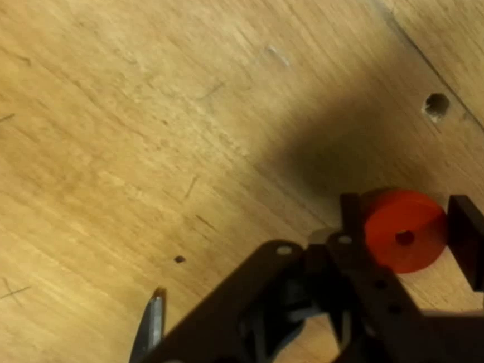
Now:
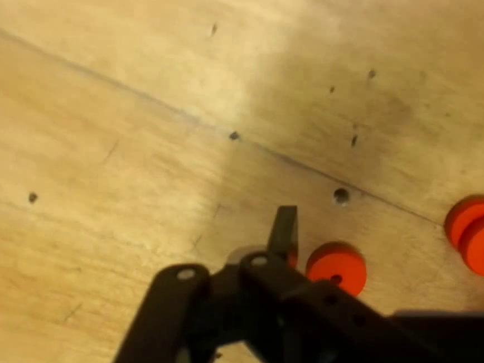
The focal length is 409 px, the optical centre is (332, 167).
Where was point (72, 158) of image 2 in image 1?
out of view
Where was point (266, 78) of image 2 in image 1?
out of view
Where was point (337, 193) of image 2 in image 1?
[433, 98]
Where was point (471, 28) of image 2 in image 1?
out of view
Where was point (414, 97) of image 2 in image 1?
out of view
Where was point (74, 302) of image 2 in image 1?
[6, 110]
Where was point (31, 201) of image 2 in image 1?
out of view
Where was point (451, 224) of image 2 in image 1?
out of view
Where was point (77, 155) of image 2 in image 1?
out of view
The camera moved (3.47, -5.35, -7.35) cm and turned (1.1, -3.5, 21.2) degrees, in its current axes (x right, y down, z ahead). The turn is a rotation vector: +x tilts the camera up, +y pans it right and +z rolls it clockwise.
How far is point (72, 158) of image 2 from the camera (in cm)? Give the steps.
Match in image 1: out of view, so can't triangulate
Depth by eye ≈ 21.4 cm
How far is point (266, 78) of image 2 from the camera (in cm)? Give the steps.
Match in image 1: out of view, so can't triangulate
Depth by eye ≈ 20.9 cm
